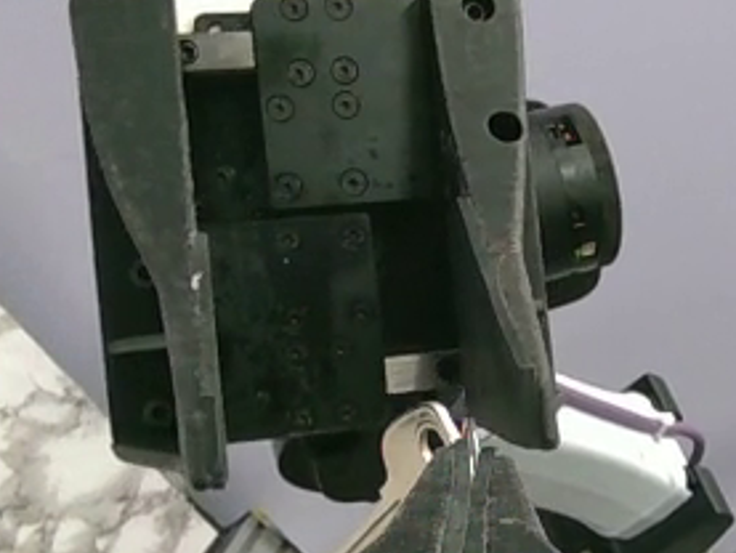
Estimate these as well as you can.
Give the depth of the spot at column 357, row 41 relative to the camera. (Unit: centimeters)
24.7 cm or so.
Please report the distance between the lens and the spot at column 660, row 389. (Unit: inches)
21.6 in, roughly.
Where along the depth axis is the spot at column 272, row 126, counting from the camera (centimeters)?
Roughly 24.4 cm.
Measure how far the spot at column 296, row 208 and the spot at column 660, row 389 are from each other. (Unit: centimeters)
35.9 cm
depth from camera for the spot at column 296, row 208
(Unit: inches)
9.6 in from the camera.
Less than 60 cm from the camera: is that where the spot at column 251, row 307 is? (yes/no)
yes
